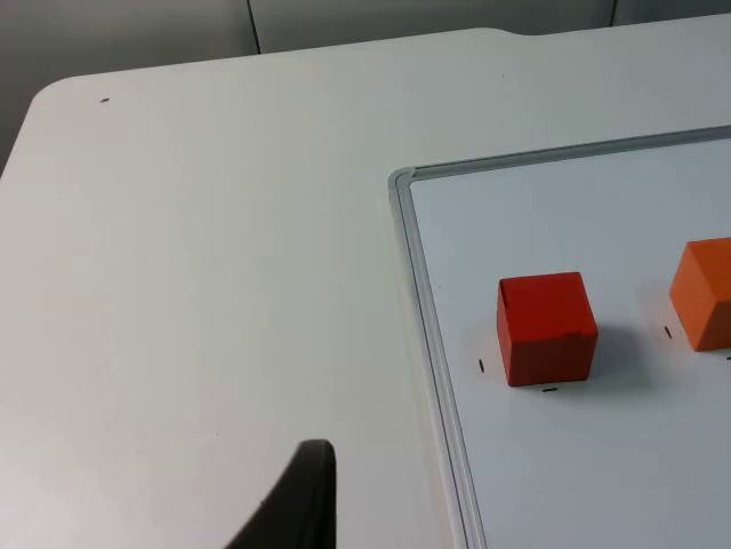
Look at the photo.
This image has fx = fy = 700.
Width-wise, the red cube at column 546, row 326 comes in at six centimetres.
